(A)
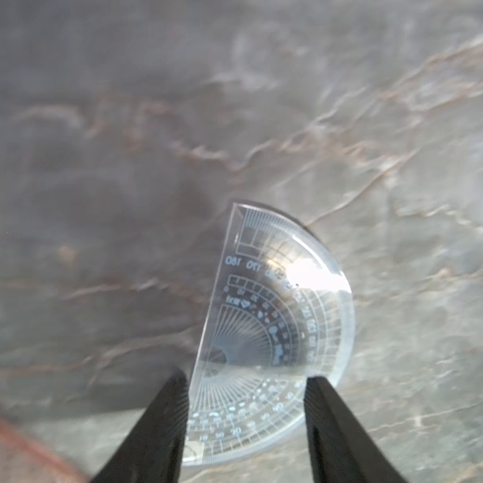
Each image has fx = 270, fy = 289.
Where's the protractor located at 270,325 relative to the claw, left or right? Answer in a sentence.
Relative to my fingers, the protractor located at 270,325 is on my right.
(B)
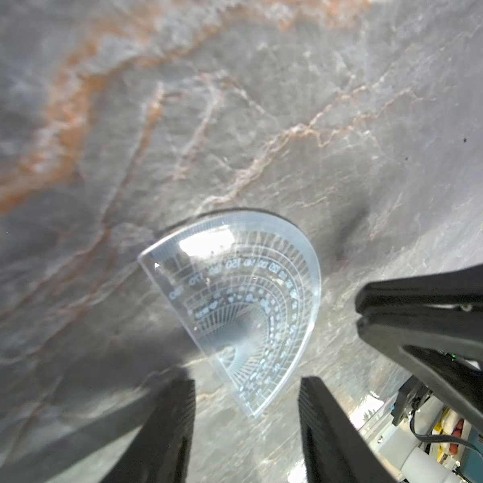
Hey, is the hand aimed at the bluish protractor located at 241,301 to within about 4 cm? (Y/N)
Y
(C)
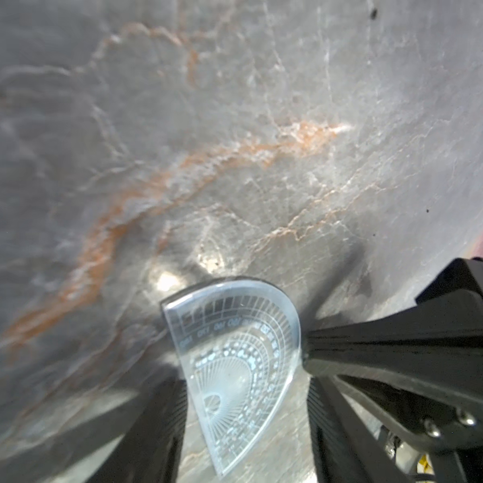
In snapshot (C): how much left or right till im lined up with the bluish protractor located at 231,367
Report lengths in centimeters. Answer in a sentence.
With respect to the gripper tips, the lateral displacement of the bluish protractor located at 231,367 is 0.4 cm to the left.
